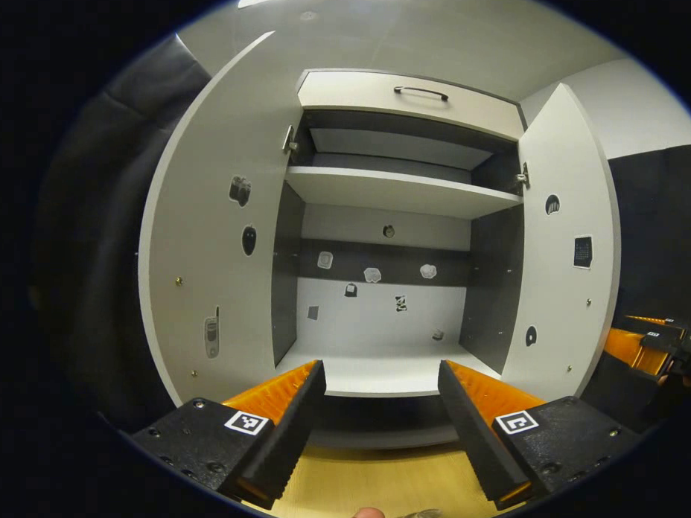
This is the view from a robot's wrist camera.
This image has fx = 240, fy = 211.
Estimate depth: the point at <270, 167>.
308mm

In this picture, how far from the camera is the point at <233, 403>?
85mm

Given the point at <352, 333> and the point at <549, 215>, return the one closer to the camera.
the point at <549, 215>

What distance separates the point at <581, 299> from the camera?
196mm

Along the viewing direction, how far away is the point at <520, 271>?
369mm

